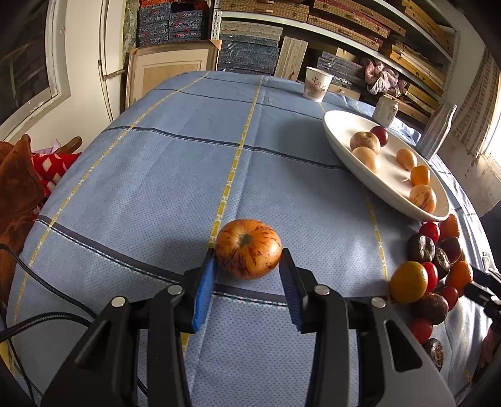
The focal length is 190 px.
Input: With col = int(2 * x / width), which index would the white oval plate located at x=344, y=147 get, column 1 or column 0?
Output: column 1
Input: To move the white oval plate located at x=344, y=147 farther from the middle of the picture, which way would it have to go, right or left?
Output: right
